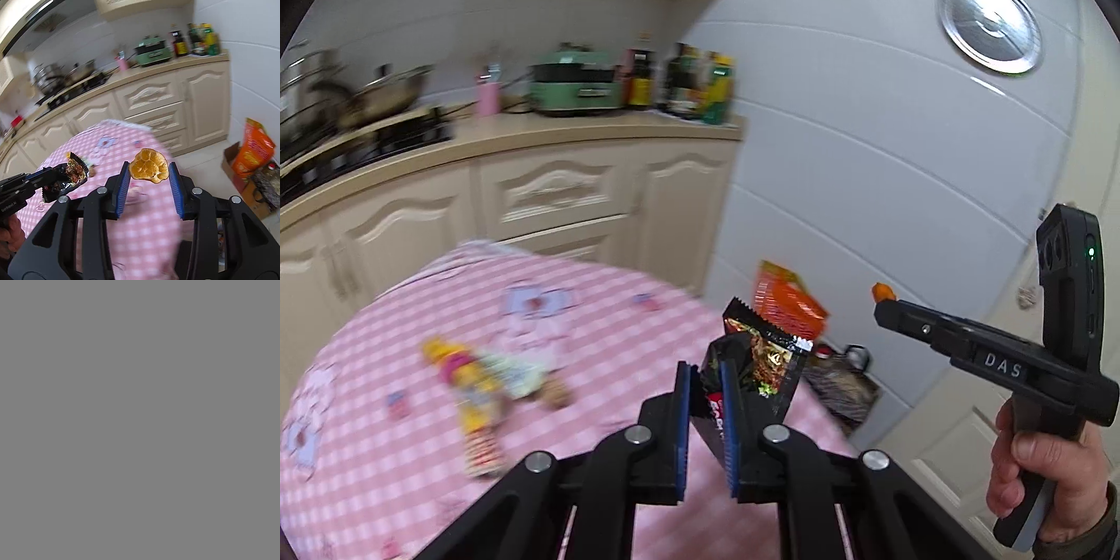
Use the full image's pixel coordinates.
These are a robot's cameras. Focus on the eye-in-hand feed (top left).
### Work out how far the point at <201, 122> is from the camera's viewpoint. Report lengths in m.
roughly 0.952 m

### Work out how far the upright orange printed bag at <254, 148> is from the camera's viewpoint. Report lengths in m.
roughly 0.599 m

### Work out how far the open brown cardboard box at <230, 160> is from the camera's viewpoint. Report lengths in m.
roughly 0.851 m

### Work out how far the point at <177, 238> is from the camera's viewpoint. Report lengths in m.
roughly 0.159 m

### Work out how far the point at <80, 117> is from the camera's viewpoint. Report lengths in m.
roughly 0.866 m

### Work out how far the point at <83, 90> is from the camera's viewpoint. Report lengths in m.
roughly 0.880 m

